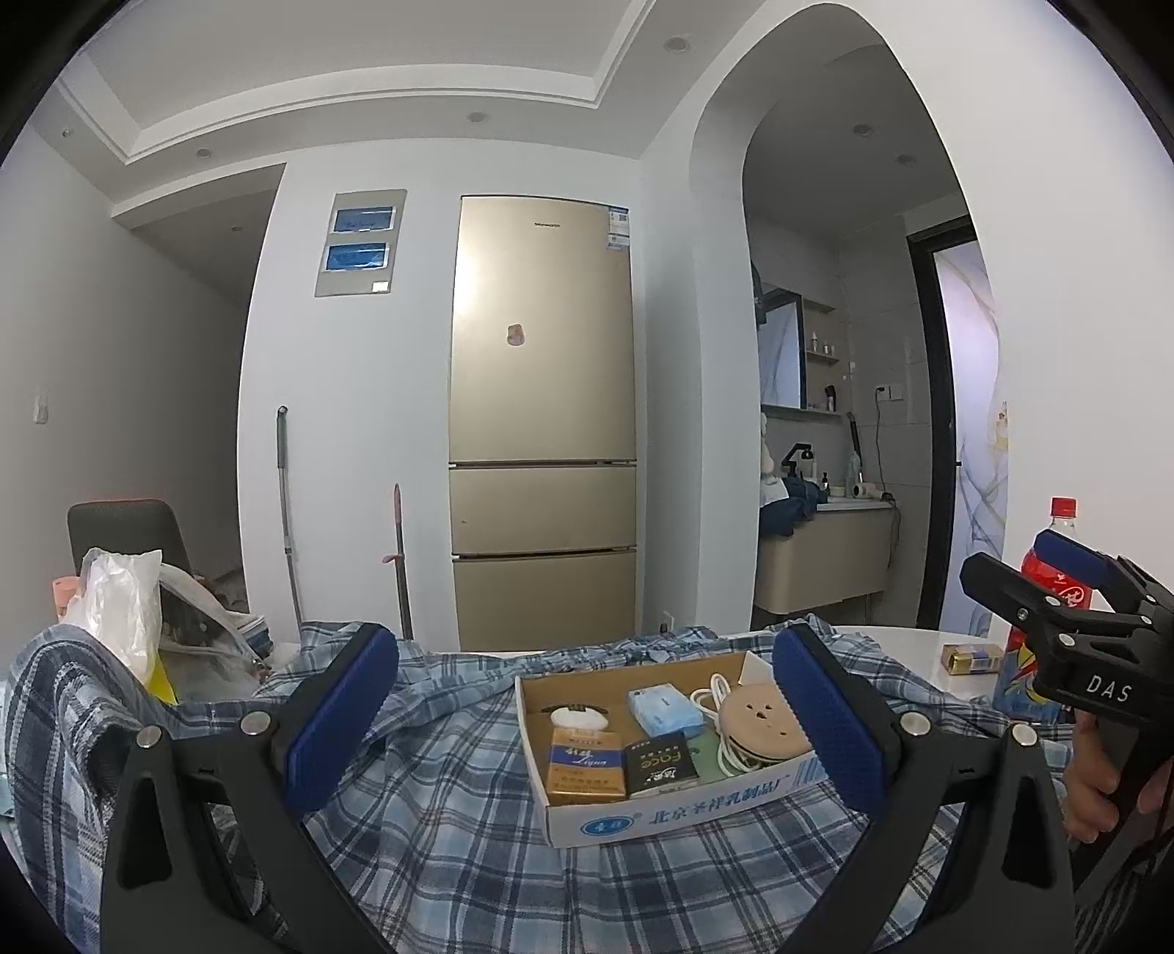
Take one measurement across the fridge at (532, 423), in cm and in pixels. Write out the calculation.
Physical size ~ 51.8 cm
Endpoints: (449, 423), (634, 423)
Size in the image = 634 - 449 = 185 px
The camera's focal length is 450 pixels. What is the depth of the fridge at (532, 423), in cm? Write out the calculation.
Distance = focal length * physical size / size in the image = 450 * 51.8 / 185 = 126.0 cm
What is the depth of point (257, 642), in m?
0.43
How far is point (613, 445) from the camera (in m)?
1.27
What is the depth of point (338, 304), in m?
1.48
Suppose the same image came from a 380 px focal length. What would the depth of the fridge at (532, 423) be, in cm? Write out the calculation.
Distance = focal length * physical size / size in the image = 380 * 51.8 / 185 = 106.4 cm
